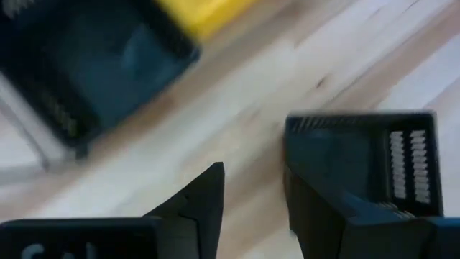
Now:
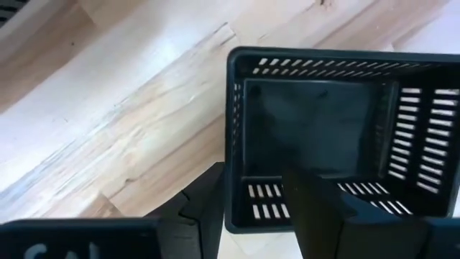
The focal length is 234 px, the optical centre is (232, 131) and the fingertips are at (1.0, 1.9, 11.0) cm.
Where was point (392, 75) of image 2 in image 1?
[382, 125]
